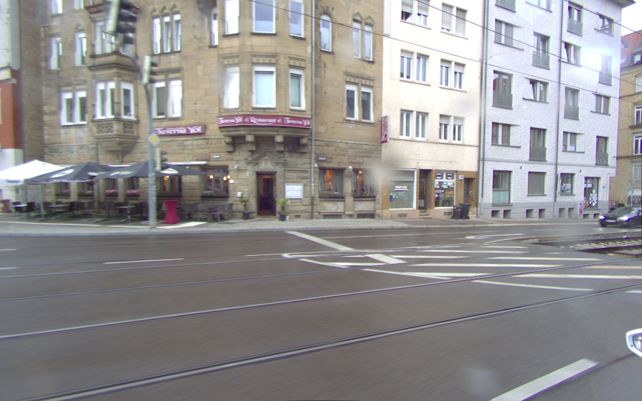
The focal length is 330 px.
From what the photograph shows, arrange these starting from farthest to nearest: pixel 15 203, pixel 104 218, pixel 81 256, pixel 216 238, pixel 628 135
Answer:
1. pixel 628 135
2. pixel 15 203
3. pixel 104 218
4. pixel 216 238
5. pixel 81 256

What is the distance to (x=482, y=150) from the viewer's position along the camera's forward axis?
78.1 feet

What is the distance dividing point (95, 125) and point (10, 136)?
8971 mm

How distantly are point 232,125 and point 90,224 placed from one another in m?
7.38

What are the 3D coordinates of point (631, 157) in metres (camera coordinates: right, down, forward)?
(39.17, -5.51, 41.85)

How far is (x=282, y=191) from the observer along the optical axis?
689 inches

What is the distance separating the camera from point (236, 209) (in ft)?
57.9

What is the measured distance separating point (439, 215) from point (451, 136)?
17.6 ft

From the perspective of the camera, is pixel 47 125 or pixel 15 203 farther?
pixel 47 125

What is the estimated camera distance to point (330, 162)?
18695 mm

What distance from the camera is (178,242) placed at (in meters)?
9.41

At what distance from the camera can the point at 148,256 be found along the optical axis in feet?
24.3

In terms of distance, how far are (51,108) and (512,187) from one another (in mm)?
32793

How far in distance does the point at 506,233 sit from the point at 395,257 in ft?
29.1

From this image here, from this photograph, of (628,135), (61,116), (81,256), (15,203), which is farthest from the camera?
(628,135)

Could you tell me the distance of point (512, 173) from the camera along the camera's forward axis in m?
25.4

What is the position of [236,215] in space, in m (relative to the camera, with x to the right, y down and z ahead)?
(-4.54, 0.63, 17.25)

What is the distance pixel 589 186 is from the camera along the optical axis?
3058 centimetres

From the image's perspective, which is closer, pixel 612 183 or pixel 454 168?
pixel 454 168

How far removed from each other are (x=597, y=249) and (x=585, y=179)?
2446 cm

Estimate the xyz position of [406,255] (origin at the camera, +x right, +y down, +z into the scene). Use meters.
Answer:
(2.12, 1.28, 8.35)

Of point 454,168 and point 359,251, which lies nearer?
point 359,251

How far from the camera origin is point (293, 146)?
17675mm
